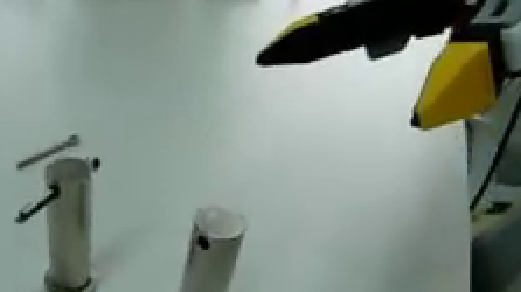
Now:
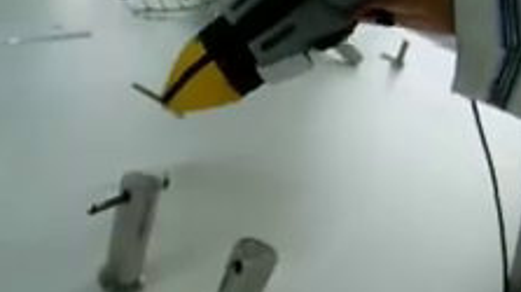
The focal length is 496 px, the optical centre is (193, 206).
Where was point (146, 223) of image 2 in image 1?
[84, 213]
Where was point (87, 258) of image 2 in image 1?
[27, 266]
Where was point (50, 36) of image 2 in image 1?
out of view
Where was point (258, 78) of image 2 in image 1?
moved
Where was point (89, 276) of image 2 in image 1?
[35, 286]
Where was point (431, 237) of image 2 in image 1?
[378, 154]
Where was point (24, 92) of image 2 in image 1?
out of view
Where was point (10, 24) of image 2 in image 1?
out of view
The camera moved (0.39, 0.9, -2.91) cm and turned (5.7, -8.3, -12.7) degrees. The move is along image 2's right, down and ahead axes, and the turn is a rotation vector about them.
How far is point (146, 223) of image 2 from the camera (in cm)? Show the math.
Match in image 1: (84, 213)
Lens distortion: small
Corrected for the turn = (84, 213) rotated by (-5.7, 8.3, 12.7) degrees = (152, 246)
Disparity in y = 246 - 223 = 23 px
Pixels from centre = 246 - 206 = 40 px
Depth = (focal length * move down - pixels from centre * move ahead) / disparity = (496 * 0.9 - 40 * (-2.91)) / 23 = (446.4 - (-116.4)) / 23 = 562.8 / 23 = 24.5 cm
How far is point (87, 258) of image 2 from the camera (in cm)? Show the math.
Match in image 1: (27, 266)
Lens distortion: too large to triangulate
Estimated depth ~ 27.2 cm
